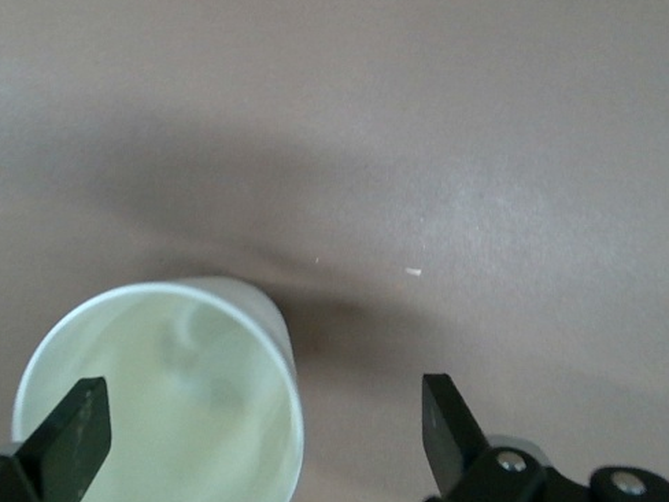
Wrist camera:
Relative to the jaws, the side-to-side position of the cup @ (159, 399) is 4 centimeters left.
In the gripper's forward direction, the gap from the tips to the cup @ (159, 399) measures 4 centimeters.
